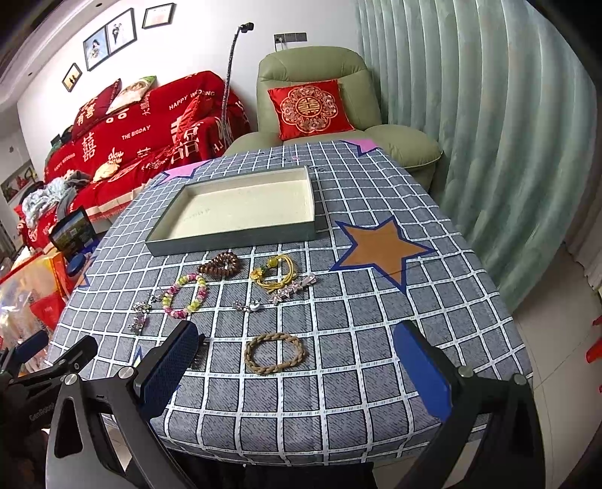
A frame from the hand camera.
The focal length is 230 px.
[request] Need to know the nearer one: the shallow grey-green tray at (233, 241) or the curtain at (470, 132).
1: the curtain
2: the shallow grey-green tray
[reply] 2
[request] From where this photo was taken, how far away is the green armchair at (365, 103)?
1: 57.2cm
2: 114.4cm
[reply] 2
[request] Which one is closer to the lens, the point at (194, 158) or the sparkly hair clip at (292, 290), in this image?
1: the sparkly hair clip at (292, 290)
2: the point at (194, 158)
[reply] 1
[request] Distance of the point at (358, 384) from the lens?
1: 9.7cm
2: 77.2cm
3: 19.3cm
4: 38.6cm
[reply] 3
[request] Give me the depth of the point at (416, 293).
1: 44.2cm
2: 25.6cm
[reply] 2
[request] How far back from the lens is the point at (108, 242)?
1: 42.3cm
2: 21.9cm
[reply] 1
